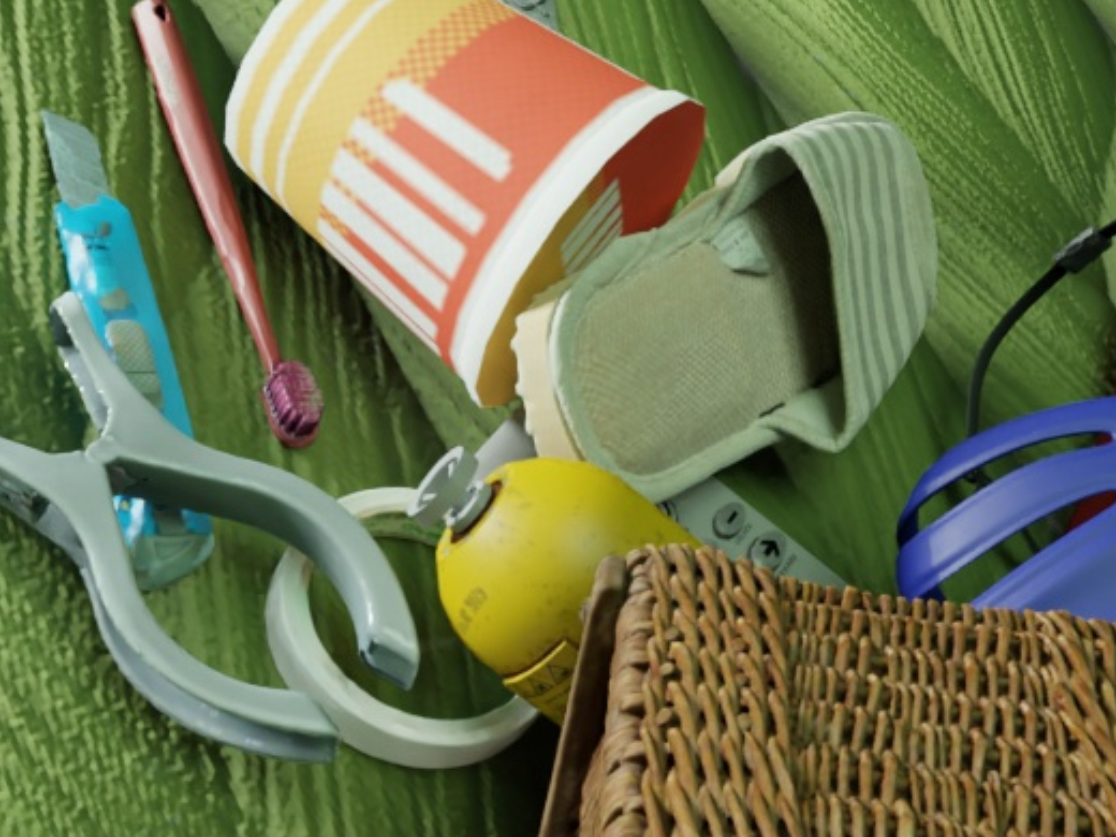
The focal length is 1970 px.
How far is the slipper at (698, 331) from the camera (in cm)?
70.5
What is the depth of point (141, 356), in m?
0.62
